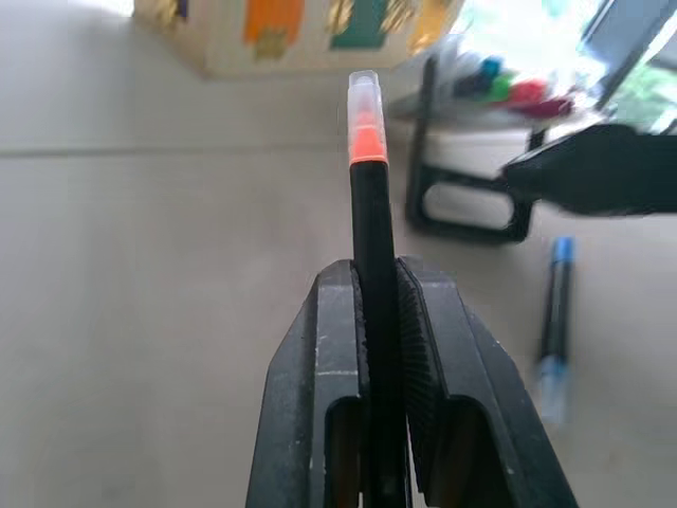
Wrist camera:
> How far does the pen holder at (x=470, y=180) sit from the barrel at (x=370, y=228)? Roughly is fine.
approximately 17 cm
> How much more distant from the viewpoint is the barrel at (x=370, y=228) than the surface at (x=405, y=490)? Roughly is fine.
approximately 2 cm
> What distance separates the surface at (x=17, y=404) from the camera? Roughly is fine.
approximately 11 cm
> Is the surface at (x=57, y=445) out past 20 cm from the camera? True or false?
false
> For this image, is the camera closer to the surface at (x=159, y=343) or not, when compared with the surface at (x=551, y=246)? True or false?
true
